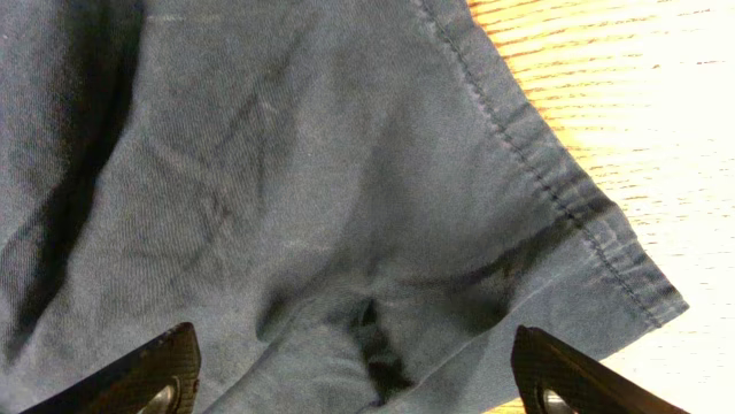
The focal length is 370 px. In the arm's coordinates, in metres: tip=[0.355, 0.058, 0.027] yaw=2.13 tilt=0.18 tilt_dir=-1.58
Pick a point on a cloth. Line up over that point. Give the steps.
Cloth: pixel (292, 177)
Going straight down, the gripper lands at: (376, 288)
Error right in the image: about -0.024 m
Error up in the image: about 0.036 m
Image right, in the arm's axes = (cos(yaw), sin(yaw)) = (cos(2.13), sin(2.13)) = (-0.531, 0.848)
Image up, in the arm's axes = (-sin(yaw), cos(yaw)) = (-0.848, -0.531)
Move = error right * image right + error up * image up = -0.024 * (-0.531, 0.848) + 0.036 * (-0.848, -0.531) = (-0.018, -0.039) m
Target = tip + move = (0.355, 0.058) + (-0.018, -0.039) = (0.337, 0.019) m
Length of the move = sqrt((-0.018)^2 + (-0.039)^2) = 0.043 m
Lined up already (within 0.02 m)? 0.043 >= 0.02, so no
